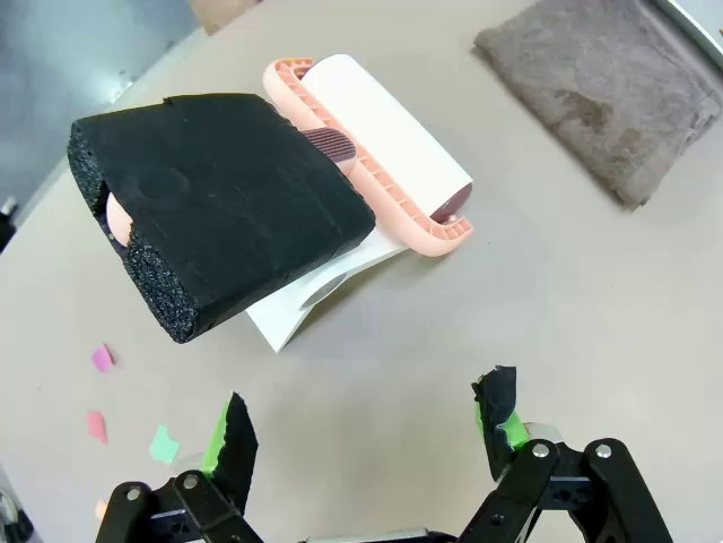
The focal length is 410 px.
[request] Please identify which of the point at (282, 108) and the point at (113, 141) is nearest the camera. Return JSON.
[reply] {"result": "point at (113, 141)"}
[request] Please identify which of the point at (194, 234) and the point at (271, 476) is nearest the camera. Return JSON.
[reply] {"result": "point at (194, 234)"}
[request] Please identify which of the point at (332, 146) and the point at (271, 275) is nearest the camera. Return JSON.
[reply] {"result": "point at (271, 275)"}
